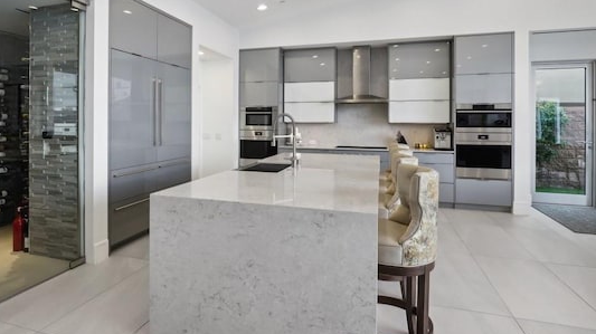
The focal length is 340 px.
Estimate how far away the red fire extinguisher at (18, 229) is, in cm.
291.8
